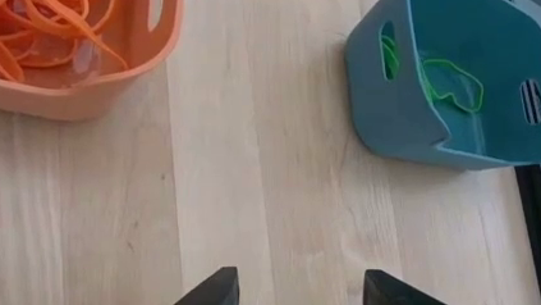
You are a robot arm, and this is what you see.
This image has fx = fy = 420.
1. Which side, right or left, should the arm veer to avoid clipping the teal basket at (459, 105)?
left
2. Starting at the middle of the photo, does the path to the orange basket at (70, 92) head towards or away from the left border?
towards
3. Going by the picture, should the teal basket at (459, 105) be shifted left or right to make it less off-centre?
left
